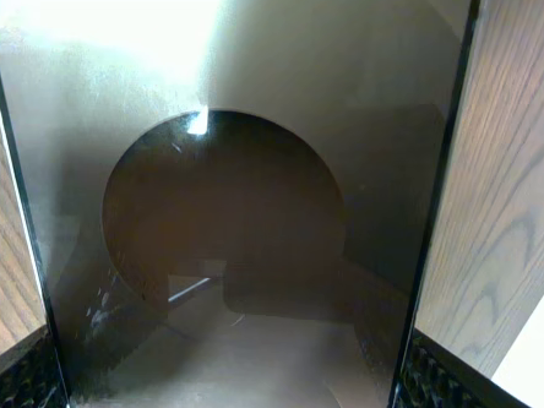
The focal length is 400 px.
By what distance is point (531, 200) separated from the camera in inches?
14.46

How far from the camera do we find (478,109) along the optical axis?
0.894ft

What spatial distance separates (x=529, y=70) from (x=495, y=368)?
55.0 cm

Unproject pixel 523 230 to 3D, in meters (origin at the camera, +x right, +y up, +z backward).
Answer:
(0.239, -0.026, -0.399)

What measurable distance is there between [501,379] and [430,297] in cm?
36.7

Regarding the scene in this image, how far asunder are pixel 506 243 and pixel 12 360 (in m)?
0.43

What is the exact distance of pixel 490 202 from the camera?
13.65 inches

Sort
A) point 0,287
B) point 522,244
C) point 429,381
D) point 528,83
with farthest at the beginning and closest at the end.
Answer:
point 522,244
point 528,83
point 0,287
point 429,381

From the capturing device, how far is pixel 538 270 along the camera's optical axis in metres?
0.47

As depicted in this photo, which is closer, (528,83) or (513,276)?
(528,83)

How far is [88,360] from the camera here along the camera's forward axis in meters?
0.08

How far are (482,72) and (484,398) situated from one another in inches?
9.43

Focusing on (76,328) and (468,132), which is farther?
(468,132)

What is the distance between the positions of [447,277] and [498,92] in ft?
0.65

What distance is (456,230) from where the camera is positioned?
355 mm

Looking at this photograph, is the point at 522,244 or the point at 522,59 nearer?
the point at 522,59

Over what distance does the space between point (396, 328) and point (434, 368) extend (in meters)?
0.01

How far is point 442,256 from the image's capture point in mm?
374

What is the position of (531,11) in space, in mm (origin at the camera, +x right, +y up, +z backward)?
(147, 110, -238)

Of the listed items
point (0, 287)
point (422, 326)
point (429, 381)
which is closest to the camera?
point (429, 381)

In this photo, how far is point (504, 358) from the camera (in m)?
0.64

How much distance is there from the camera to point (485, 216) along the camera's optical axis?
0.36 metres

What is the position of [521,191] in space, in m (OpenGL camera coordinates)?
(0.210, 0.010, -0.353)
